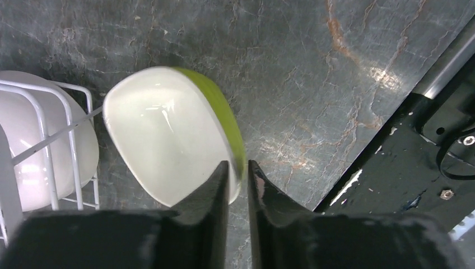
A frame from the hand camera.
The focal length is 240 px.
If the camera panned right, would the white bowl seen at (18, 121)'s distance from the centre of the view grow?
(A) no
(B) yes
B
For a person standing where the camera is and facing the same way, which hand, left or right, is farther from the white bowl seen at (18, 121)?
(A) left
(B) right
B
For a person standing where the camera is and facing the same way, which hand, left or right, is nearer to the dish rack seen at (15, 213)?
(A) left
(B) right
A
